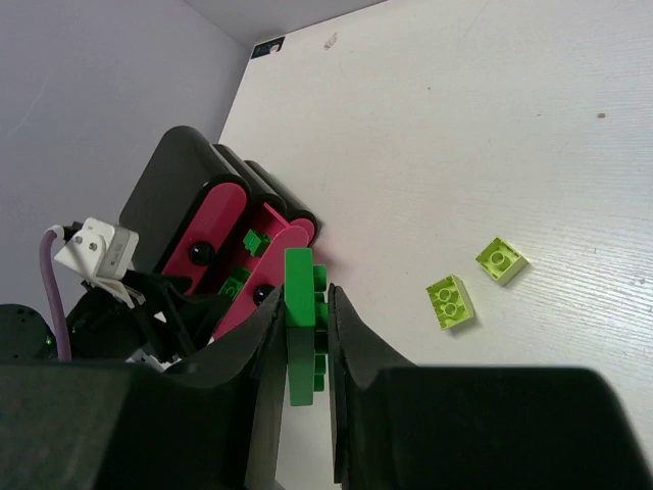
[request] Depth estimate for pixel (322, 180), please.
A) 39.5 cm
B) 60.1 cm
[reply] B) 60.1 cm
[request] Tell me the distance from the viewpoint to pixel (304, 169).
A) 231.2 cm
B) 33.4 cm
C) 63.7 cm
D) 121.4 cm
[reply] C) 63.7 cm
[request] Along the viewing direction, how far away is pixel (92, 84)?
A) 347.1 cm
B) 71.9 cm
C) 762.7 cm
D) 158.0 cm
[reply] B) 71.9 cm
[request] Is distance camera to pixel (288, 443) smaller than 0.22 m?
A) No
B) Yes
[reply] A) No
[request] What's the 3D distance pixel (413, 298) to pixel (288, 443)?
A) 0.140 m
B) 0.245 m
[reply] B) 0.245 m
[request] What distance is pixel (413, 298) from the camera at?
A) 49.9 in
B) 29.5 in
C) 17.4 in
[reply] C) 17.4 in
